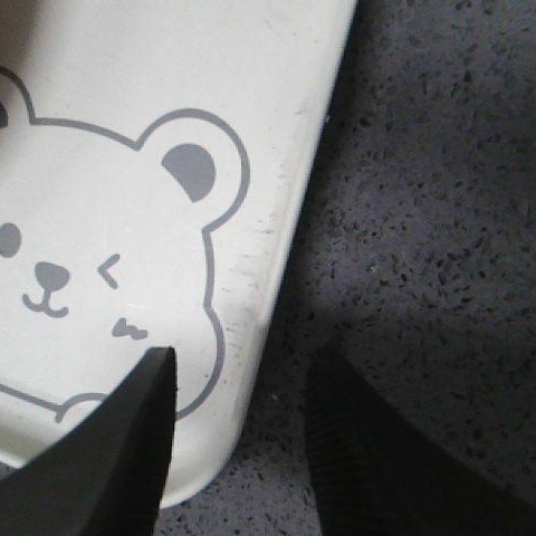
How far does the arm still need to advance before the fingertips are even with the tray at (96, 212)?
Around 0.058 meters.
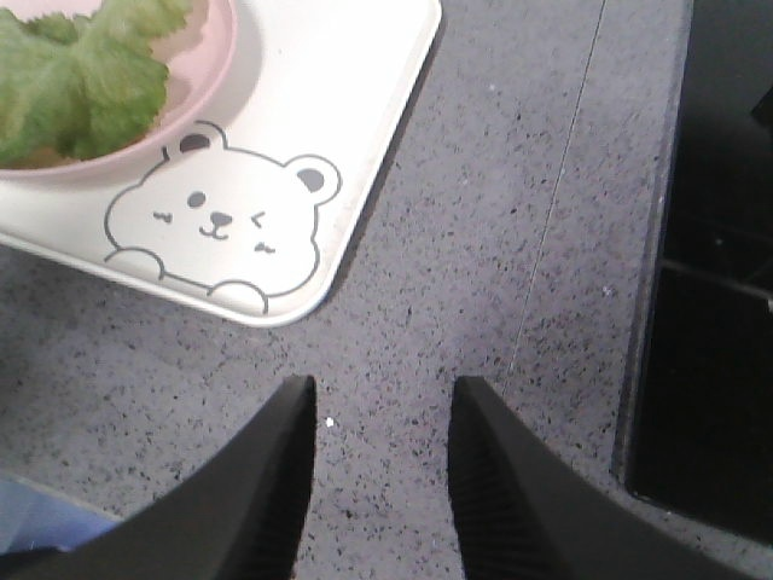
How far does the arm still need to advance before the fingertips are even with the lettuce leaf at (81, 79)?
Around 0.240 meters.
